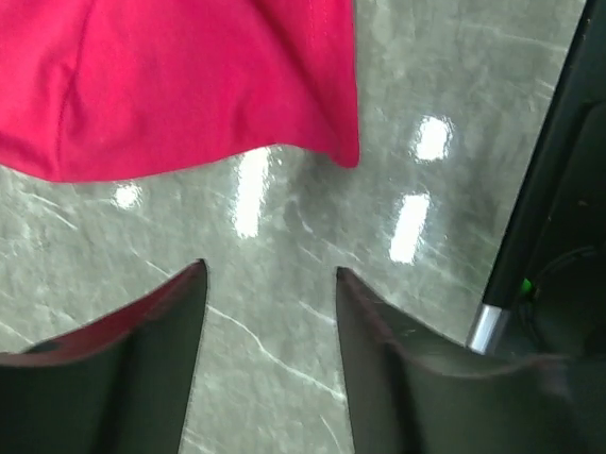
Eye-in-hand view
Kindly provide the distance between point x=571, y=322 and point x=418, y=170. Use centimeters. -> About 10.1 cm.
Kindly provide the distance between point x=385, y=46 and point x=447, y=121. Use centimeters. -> About 5.0 cm.
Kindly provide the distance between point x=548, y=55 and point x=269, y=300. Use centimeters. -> About 19.8 cm.
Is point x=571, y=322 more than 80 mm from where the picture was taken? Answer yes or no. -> Yes.
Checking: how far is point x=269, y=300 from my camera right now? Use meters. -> About 0.258 m.
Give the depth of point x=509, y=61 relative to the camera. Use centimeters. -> About 20.8 cm.
